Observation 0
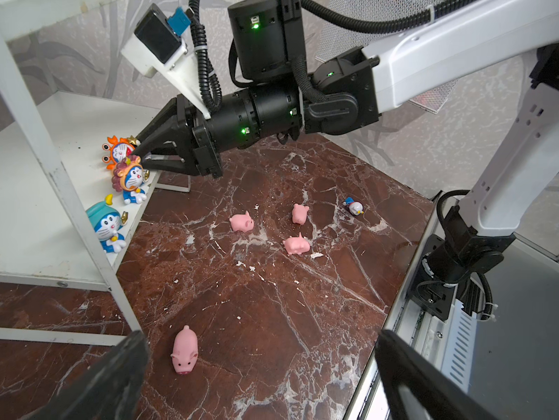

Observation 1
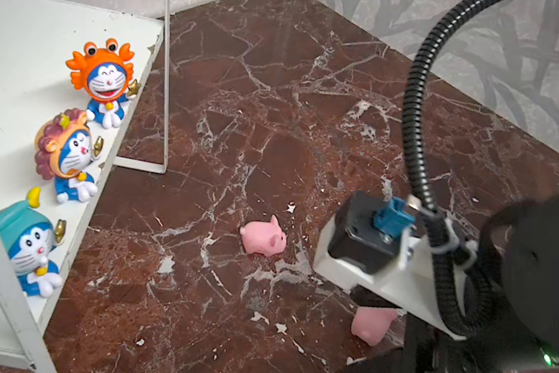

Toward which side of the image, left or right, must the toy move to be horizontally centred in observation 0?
Right
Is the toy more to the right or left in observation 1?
Left
